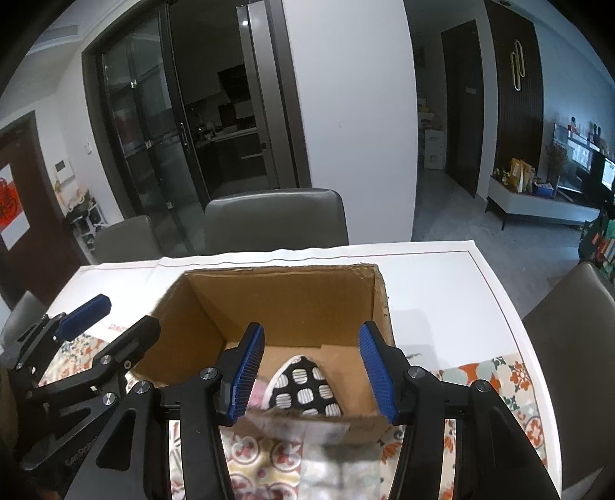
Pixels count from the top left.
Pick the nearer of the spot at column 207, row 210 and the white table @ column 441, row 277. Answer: white table @ column 441, row 277
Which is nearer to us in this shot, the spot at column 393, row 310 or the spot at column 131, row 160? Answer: spot at column 393, row 310
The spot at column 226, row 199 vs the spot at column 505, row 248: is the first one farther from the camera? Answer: no
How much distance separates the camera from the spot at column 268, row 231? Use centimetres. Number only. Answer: 54.6
